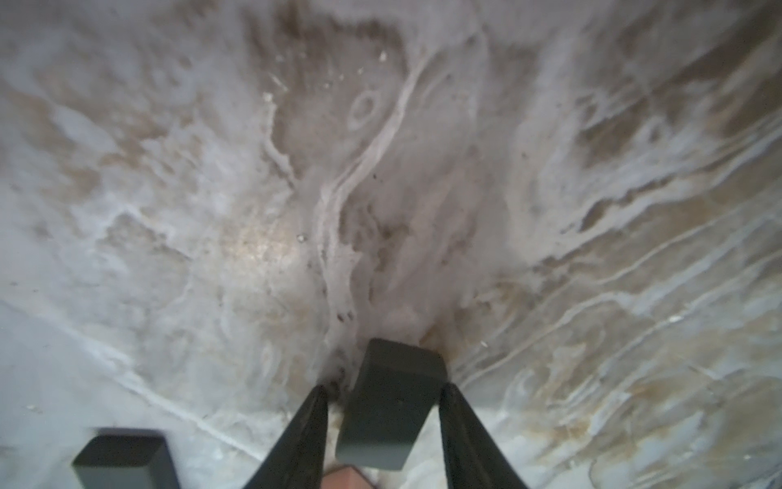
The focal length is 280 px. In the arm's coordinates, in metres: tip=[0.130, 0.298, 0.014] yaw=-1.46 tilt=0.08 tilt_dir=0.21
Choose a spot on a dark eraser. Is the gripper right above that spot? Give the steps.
Dark eraser: pixel (389, 423)
Going straight down, the gripper lands at: (387, 400)
Error right in the picture ≈ 0.001 m
Error up in the picture ≈ 0.001 m
Picture right, in the arm's axes = (cos(yaw), sin(yaw)) = (cos(-1.46), sin(-1.46)) = (0.111, -0.994)
Picture up, in the arm's axes = (-sin(yaw), cos(yaw)) = (0.994, 0.111)
Move = error right × picture right + error up × picture up = 0.001 × (0.111, -0.994) + 0.001 × (0.994, 0.111) = (0.001, -0.001) m
Goal = tip + move = (0.130, 0.298) + (0.001, -0.001) = (0.131, 0.297) m
Length of the move = √(0.001² + (-0.001)²) = 0.001 m
Lined up (within 0.02 m)? 0.001 < 0.02, so yes
